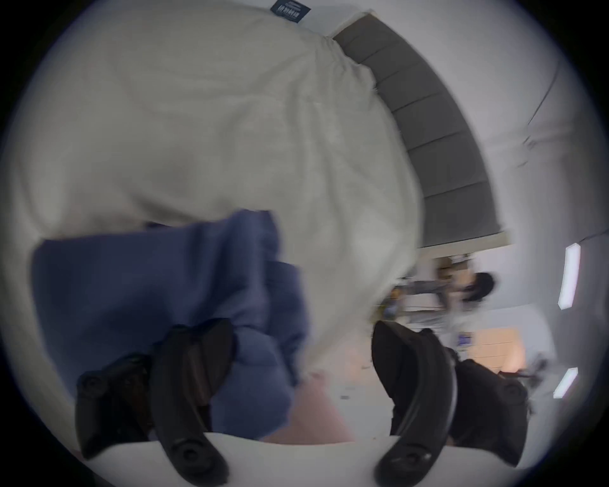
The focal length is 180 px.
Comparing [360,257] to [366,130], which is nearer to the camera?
[360,257]

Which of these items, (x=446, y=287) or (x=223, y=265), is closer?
(x=223, y=265)

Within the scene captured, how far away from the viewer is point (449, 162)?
0.40m

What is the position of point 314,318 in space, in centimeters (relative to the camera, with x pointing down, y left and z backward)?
(9.3, -1.2, -21.4)

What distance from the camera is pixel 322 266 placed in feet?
0.75

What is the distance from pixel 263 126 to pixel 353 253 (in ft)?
0.73

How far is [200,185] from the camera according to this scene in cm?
13.9

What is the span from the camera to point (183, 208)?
12.8 cm

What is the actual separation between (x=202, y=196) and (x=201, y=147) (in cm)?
5.2

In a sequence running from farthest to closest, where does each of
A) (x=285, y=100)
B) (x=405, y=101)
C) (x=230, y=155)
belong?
(x=405, y=101) > (x=285, y=100) > (x=230, y=155)

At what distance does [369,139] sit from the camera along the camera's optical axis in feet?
1.20

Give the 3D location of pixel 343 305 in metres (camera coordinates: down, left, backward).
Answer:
(0.091, -0.057, -0.254)

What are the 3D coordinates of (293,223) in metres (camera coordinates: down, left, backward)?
(-0.025, 0.013, -0.206)

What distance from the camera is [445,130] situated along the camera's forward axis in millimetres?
369

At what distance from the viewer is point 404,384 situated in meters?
0.05

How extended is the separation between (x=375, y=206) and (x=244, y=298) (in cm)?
30.4

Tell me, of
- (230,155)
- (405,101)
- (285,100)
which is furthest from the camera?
(405,101)

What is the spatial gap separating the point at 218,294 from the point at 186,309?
26 mm

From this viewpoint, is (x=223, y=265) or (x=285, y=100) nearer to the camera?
(x=223, y=265)

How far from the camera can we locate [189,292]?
4.06 inches

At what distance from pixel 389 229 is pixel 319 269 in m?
0.23

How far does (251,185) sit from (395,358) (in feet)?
0.61

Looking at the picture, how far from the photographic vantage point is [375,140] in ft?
1.25
